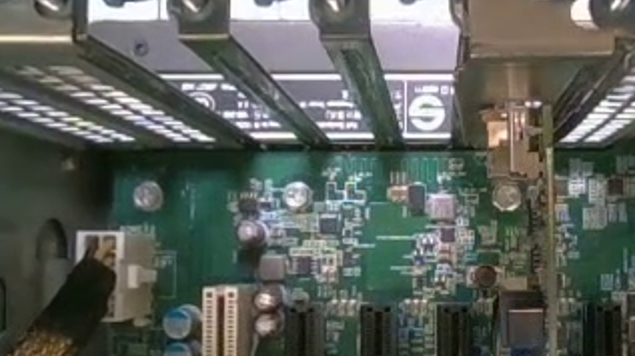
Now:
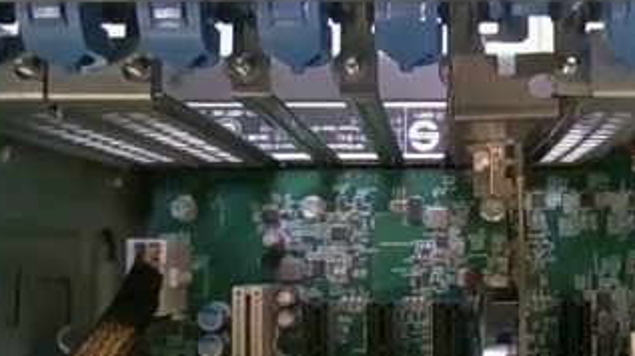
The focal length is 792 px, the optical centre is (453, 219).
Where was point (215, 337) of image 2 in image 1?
[183, 345]
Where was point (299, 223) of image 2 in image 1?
[282, 213]
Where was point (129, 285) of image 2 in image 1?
[71, 285]
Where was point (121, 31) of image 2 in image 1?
out of view
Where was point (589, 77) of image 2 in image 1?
out of view
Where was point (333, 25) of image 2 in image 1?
out of view
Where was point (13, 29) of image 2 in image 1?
out of view
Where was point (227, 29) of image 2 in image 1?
out of view
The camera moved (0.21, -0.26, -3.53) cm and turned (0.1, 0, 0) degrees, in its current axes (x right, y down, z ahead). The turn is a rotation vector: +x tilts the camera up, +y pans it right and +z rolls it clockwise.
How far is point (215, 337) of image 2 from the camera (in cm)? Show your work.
In image 1: (183, 345)
Lens distortion: small
Without the rotation = (183, 345) rotated by (-0.1, 0, 0) degrees = (183, 346)
Shift in x = 183 − 215 = -32 px
Pixels from centre = 183 − 453 = -270 px
Depth = (focal length × move right − pixels from centre × move ahead) / shift = (792 × 0.21 − (-270) × (-3.53)) / (-32) = (166.32 − 953.1) / (-32) = -786.78 / (-32) = 24.6 cm
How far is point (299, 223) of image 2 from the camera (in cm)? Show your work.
In image 1: (282, 213)
Lens distortion: small
Without the rotation = (282, 213) rotated by (-0.1, 0, 0) degrees = (282, 214)
Shift in x = 282 − 299 = -17 px
Pixels from centre = 282 − 453 = -171 px
Depth = (focal length × move right − pixels from centre × move ahead) / shift = (792 × 0.21 − (-171) × (-3.53)) / (-17) = (166.32 − 603.63) / (-17) = -437.31 / (-17) = 25.7 cm
